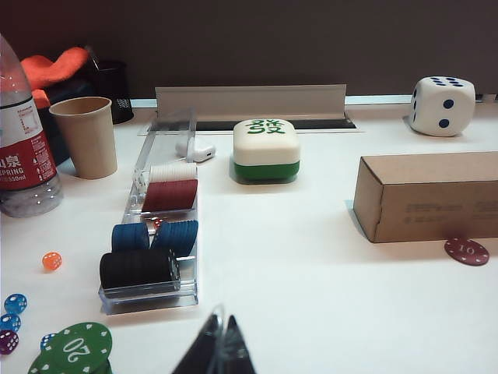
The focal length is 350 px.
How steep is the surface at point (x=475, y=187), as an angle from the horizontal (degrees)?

87

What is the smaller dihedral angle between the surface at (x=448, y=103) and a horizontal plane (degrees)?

86

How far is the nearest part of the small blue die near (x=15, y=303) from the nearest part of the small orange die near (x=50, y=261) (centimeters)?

3.9

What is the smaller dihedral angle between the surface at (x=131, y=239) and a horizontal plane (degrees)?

29

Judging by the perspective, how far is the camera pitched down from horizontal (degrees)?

30

